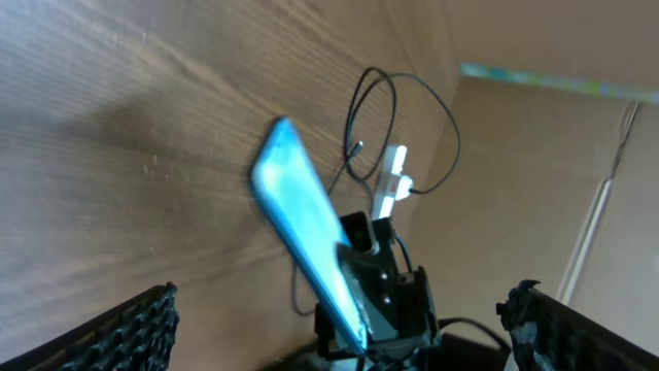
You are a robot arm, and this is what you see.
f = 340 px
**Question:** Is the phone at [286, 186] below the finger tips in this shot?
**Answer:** No.

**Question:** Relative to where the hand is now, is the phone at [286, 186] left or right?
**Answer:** Left.

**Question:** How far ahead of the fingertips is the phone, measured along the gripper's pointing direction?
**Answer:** 9.2 cm.

